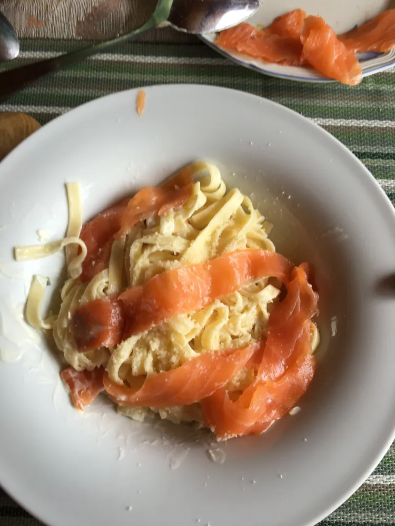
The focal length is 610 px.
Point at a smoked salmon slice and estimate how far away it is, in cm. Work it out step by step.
Position in the image: (171, 295)
Endpoints: (72, 333), (282, 256)
Size in the image = √((282 − 72)² + (333 − 256)²) = 224 px
Real size ≈ 13.0 cm
Depth = focal length × real size / size in the image = 610 × 13.0 / 224 = 35.4 cm
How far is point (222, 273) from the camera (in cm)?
36.0
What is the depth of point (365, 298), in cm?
35.1
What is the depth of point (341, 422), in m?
0.336
